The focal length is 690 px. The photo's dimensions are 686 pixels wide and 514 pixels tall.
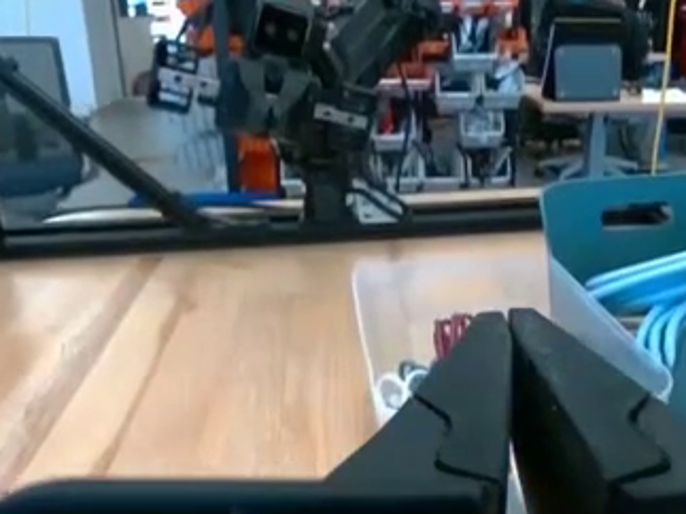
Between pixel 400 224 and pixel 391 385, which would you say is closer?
pixel 391 385

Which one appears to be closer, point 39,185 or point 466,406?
point 466,406

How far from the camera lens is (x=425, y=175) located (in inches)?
90.76

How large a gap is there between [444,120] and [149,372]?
1.910m

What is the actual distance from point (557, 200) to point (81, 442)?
35.3cm

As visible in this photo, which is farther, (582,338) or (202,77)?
(202,77)

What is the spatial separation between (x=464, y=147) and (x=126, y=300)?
5.825 feet

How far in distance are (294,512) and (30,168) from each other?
3438mm

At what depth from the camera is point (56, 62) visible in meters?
3.171

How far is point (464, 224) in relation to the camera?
0.766m

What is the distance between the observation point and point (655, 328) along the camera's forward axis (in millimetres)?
382

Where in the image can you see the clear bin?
[400,353]

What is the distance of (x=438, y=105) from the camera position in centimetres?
223.3

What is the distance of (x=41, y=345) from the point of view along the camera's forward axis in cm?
58.2

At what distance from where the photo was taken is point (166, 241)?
76.6 centimetres

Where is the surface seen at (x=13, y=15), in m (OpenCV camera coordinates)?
(-2.075, -1.543, 4.590)

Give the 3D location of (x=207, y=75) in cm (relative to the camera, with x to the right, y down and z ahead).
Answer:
(-11.4, -15.6, 59.8)

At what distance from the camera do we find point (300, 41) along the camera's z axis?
588 millimetres
